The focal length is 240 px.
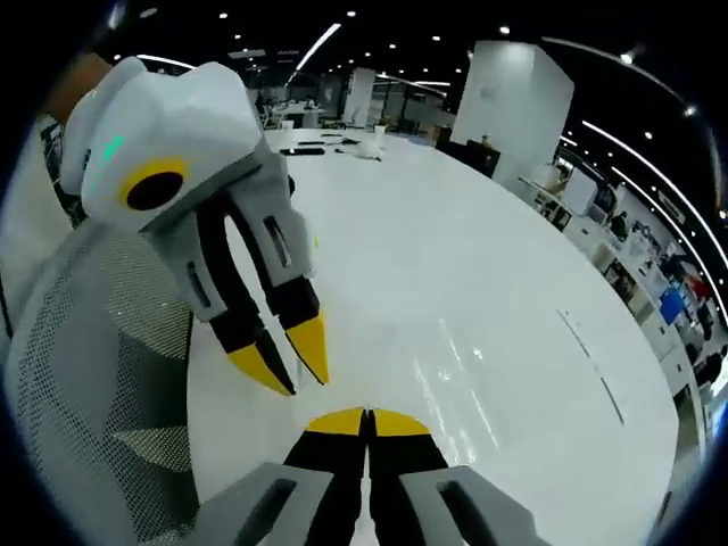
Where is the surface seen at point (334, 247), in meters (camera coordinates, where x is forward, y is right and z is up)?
(0.355, -0.046, 0.066)

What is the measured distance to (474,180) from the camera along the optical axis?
3.077 feet

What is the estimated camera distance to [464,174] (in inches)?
38.28

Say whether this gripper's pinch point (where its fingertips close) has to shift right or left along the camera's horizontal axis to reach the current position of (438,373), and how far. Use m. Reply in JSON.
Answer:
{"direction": "right", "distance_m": 0.066}

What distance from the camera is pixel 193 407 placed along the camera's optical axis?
0.514ft

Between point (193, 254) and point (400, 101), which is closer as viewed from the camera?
point (193, 254)

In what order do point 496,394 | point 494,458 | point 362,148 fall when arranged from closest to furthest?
point 494,458 < point 496,394 < point 362,148

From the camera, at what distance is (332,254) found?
0.34m

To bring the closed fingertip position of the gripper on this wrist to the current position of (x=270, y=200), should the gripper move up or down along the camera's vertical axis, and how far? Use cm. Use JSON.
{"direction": "up", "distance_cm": 10.0}

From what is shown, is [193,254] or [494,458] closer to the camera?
[193,254]

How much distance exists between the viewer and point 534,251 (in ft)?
1.72

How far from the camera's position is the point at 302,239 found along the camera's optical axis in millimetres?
118

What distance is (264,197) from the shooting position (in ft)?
0.34

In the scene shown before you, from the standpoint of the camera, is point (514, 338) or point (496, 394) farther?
point (514, 338)

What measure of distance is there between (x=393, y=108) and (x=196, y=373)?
6.26 meters

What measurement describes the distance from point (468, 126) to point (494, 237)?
2646mm

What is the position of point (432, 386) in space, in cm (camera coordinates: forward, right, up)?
(22.5, 6.9, -9.7)

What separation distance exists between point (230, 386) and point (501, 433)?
27.4cm

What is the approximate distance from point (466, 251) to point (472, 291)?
0.12m

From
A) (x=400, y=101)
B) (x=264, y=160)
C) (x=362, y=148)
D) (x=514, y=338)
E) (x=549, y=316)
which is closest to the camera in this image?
(x=264, y=160)

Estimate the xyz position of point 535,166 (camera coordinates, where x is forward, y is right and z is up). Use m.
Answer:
(1.835, 1.825, 1.343)

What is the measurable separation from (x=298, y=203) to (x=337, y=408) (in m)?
0.39

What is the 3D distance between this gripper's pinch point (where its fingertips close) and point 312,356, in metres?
0.05

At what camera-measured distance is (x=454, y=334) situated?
277 millimetres

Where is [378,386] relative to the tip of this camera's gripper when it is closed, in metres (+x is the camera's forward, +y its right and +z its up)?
(0.088, 0.001, -0.035)

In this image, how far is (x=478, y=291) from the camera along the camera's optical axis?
1.138 ft

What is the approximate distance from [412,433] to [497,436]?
0.615 feet
